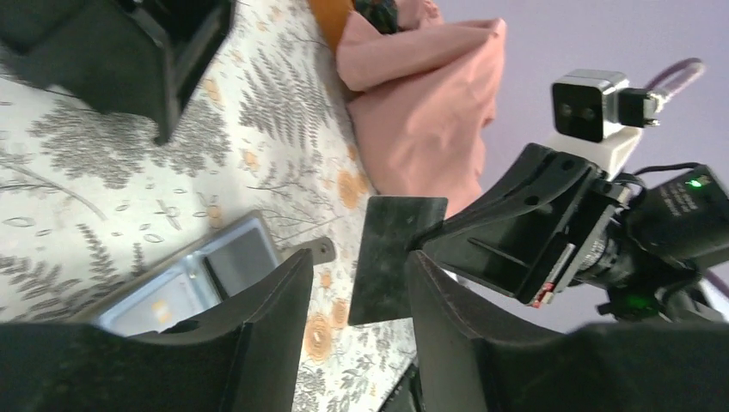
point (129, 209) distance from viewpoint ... 0.200 m
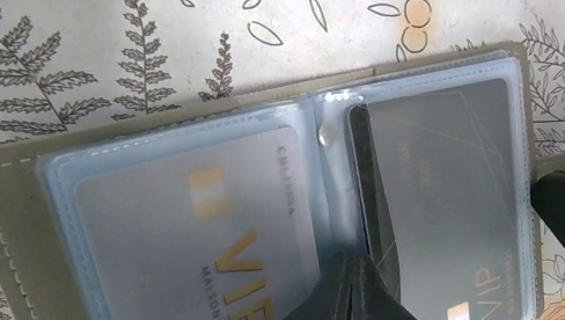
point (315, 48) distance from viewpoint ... 0.140 m
